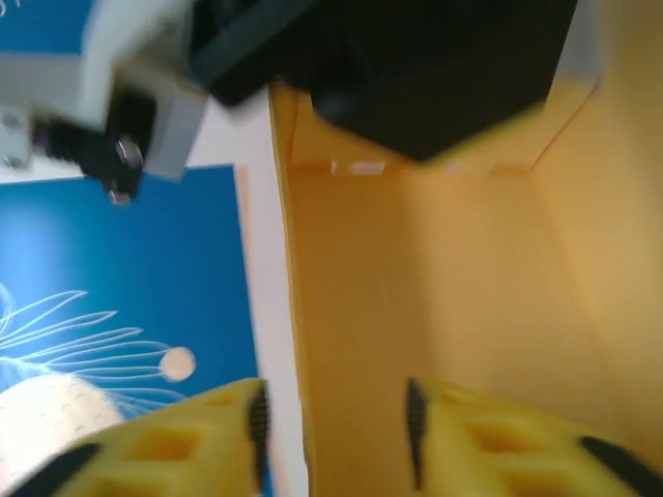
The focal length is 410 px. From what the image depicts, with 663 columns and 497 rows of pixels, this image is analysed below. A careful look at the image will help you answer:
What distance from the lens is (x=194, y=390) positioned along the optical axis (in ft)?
1.49

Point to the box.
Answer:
(435, 311)

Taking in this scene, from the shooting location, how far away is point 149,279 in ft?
1.53

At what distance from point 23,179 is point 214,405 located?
1.703 feet

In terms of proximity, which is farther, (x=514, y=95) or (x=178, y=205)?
(x=178, y=205)

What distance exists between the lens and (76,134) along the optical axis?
9.7 centimetres

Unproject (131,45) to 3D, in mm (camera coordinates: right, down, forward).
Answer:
(-43, -44, 87)

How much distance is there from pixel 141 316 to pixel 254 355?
135 millimetres

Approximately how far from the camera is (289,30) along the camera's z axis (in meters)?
0.05

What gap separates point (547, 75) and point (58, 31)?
0.60 meters

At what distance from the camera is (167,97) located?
9.8 centimetres

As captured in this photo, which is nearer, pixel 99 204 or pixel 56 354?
pixel 56 354

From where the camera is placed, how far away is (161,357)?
453 millimetres

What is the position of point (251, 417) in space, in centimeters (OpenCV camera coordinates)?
(-1.6, 3.3, 7.9)

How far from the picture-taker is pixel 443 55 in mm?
72

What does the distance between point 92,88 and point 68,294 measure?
440mm

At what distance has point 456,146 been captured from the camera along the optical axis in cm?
10.5

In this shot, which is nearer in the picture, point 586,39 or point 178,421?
point 178,421
